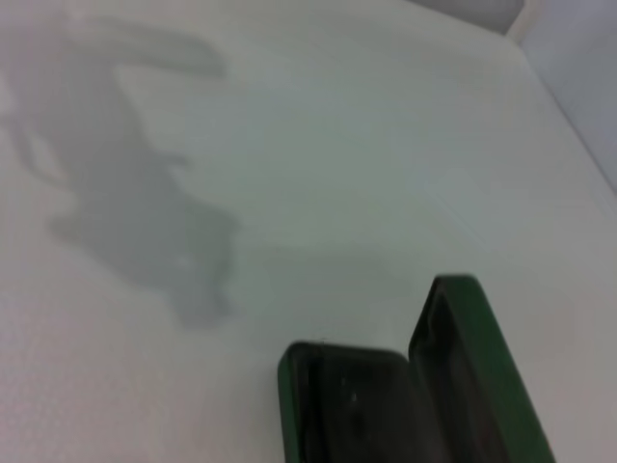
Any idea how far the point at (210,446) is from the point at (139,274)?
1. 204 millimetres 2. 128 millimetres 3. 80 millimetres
3
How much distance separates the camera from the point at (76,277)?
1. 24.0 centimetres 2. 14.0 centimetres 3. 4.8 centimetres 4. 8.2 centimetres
1
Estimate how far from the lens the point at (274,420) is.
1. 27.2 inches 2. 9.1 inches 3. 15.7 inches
2
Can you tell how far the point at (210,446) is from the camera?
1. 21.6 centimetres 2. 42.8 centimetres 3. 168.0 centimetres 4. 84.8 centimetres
1
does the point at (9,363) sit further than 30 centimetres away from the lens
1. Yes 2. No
2
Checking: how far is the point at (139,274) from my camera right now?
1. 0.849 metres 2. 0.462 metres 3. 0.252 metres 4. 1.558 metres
3
